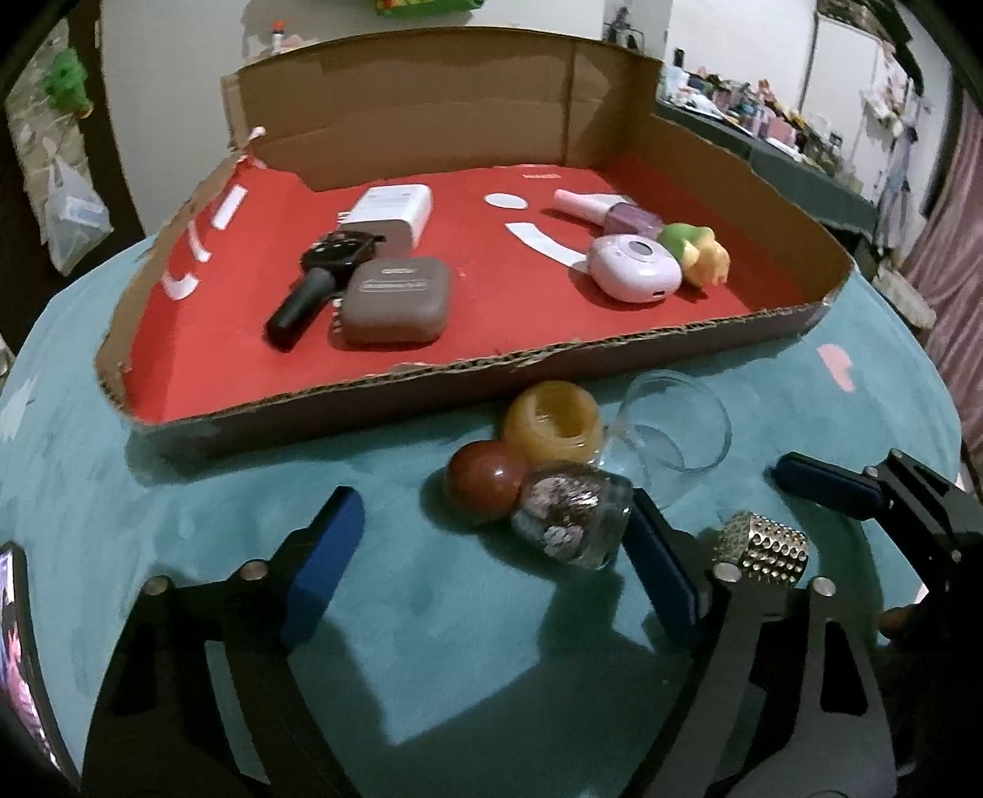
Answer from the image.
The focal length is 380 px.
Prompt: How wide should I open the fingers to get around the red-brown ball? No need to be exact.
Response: approx. 2cm

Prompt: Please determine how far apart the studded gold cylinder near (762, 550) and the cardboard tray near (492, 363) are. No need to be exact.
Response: approx. 11cm

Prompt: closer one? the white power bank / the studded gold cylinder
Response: the studded gold cylinder

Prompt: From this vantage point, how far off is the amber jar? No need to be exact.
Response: approx. 13cm

